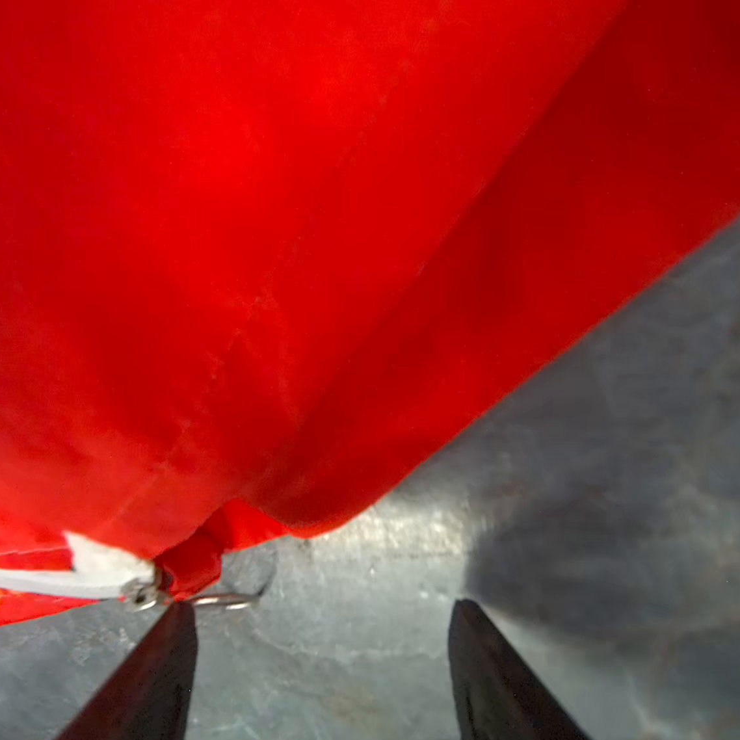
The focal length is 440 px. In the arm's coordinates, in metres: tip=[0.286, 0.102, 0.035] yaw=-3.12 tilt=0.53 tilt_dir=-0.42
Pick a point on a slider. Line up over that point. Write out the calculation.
Slider: pixel (144, 593)
Going straight down, the gripper lands at: (359, 558)
Gap right in the image ≈ -0.049 m
Gap up in the image ≈ -0.008 m
Image right, in the arm's axes = (cos(yaw), sin(yaw)) = (cos(-3.12), sin(-3.12)) = (-1.000, -0.022)
Image up, in the arm's axes = (-sin(yaw), cos(yaw)) = (0.022, -1.000)
Move = gap right × image right + gap up × image up = -0.049 × (-1.000, -0.022) + (-0.008) × (0.022, -1.000) = (0.049, 0.009) m
Goal = tip + move = (0.286, 0.102) + (0.049, 0.009) = (0.335, 0.111) m
Distance to move = √(0.049² + 0.009²) = 0.050 m
Lined up to begin with (within 0.02 m)? 0.050 ≥ 0.02, so no
